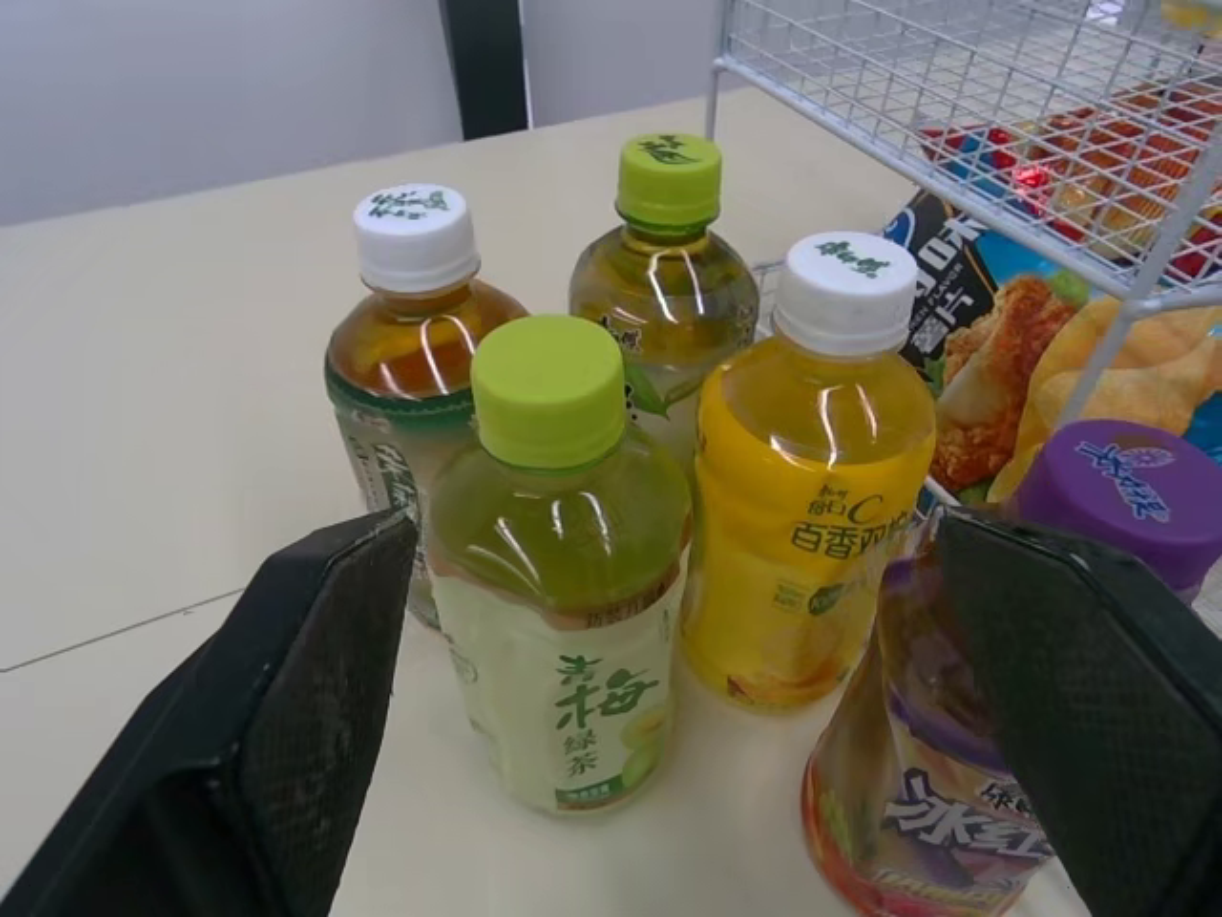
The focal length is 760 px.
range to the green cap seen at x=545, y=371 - 14 cm
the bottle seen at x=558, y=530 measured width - 6 cm
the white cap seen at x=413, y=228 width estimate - 3 cm
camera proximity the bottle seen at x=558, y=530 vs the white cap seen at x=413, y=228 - the bottle
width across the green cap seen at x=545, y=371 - 3 cm
